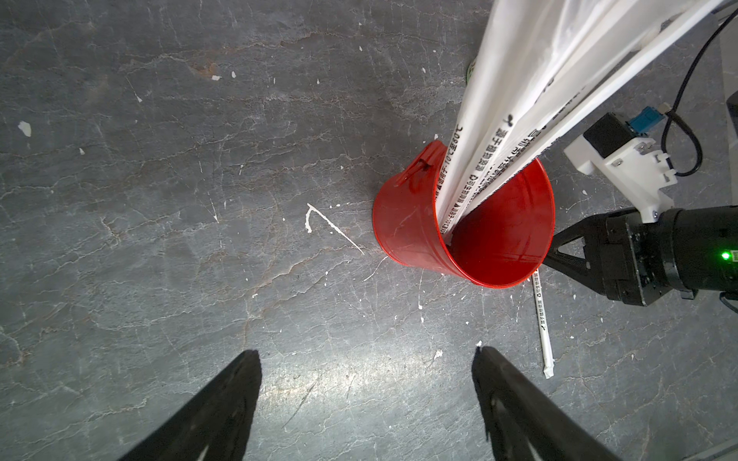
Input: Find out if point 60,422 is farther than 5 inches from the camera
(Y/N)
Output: Y
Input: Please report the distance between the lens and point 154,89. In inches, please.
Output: About 8.2 inches from the camera.
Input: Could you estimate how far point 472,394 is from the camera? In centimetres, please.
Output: Looks like 28.0 centimetres.
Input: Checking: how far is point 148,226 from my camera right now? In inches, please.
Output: 7.9 inches, roughly.
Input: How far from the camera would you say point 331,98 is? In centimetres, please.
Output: 25.1 centimetres, roughly.
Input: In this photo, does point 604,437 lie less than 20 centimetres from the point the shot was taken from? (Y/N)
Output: N
